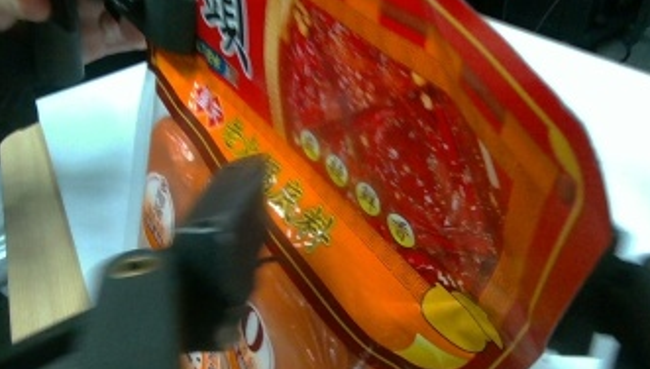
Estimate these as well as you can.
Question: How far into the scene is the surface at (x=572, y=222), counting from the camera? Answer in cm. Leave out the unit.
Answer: 6.7

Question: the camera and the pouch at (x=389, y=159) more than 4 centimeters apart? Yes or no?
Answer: Yes

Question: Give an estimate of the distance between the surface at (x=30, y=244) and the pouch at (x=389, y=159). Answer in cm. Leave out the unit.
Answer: 36.2

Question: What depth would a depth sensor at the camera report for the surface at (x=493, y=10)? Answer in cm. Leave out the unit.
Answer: 143.7

